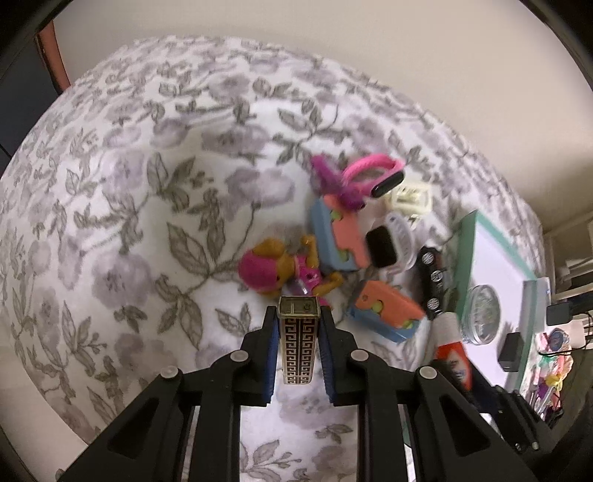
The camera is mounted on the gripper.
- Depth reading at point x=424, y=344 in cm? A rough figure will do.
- Roughly 20cm
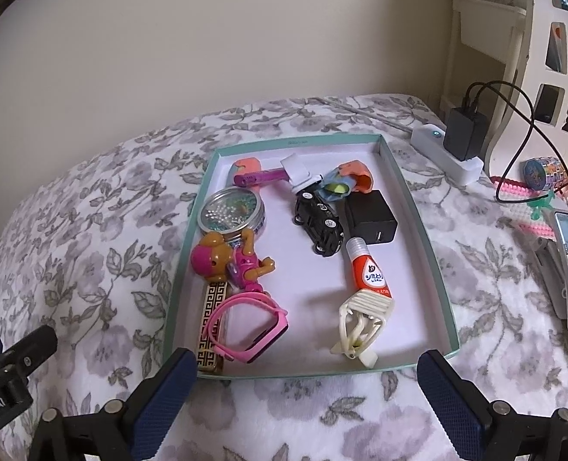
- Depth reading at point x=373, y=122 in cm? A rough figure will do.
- Roughly 42cm
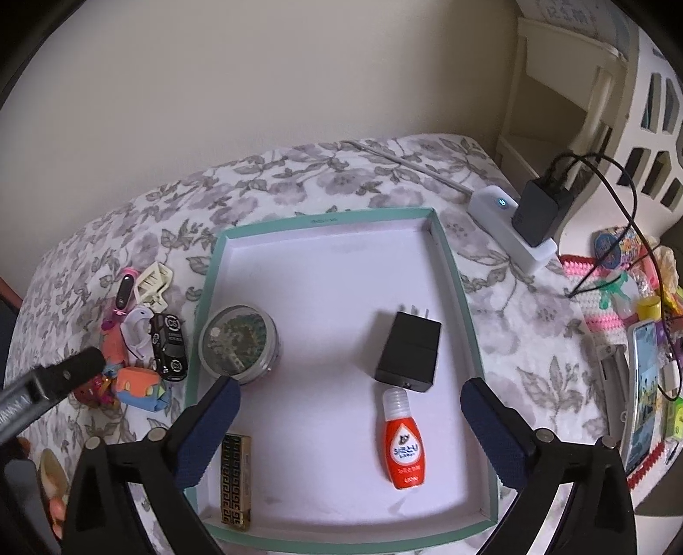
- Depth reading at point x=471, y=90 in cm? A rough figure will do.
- Roughly 36cm
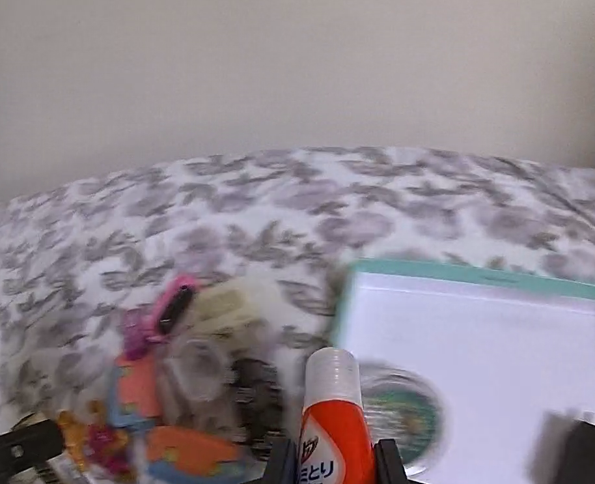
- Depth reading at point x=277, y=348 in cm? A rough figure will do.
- Roughly 30cm
